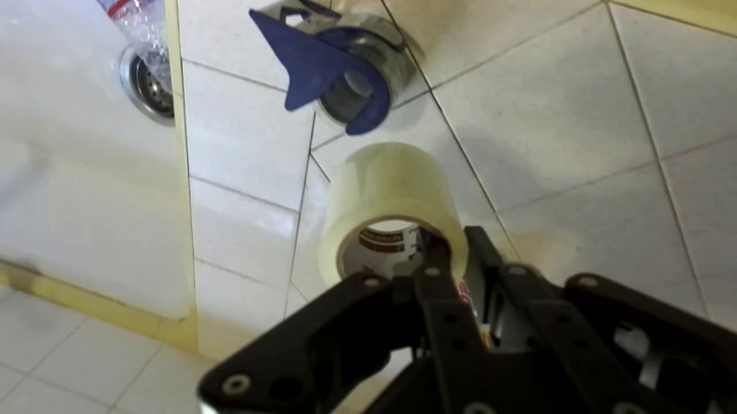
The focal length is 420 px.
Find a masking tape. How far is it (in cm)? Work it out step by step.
Location: (387, 183)
Edges: (326, 215), (455, 211)
Apparent size = √((455 - 326)² + (215 - 211)²) = 129 px
Real size ≈ 4.8 cm
Depth = focal length · real size / apparent size = 420 · 4.8 / 129 = 15.6 cm
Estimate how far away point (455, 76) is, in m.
0.273
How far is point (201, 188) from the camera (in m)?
0.391
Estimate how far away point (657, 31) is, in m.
0.230
